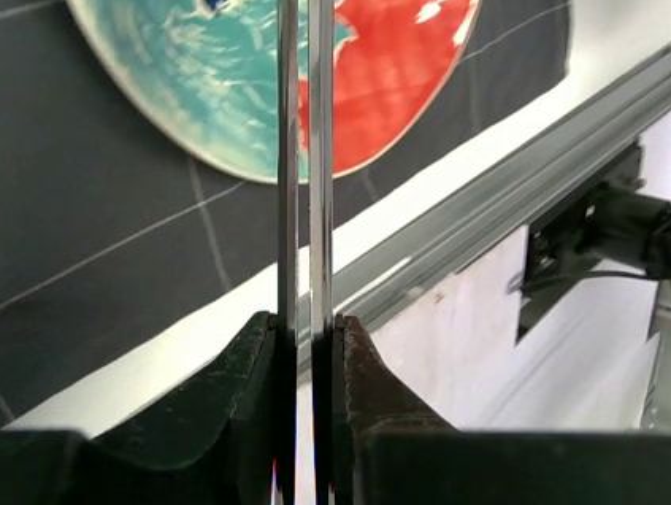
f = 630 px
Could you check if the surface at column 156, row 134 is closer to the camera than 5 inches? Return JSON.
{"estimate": false}
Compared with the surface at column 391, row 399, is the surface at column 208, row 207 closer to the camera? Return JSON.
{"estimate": false}
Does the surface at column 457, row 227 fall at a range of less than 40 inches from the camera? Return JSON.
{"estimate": true}
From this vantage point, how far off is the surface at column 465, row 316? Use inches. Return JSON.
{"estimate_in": 18}
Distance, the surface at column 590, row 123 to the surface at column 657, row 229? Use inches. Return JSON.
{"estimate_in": 4}
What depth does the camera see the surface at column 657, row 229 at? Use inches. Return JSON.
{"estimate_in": 19}
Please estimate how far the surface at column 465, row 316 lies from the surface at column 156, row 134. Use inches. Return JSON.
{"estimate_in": 11}
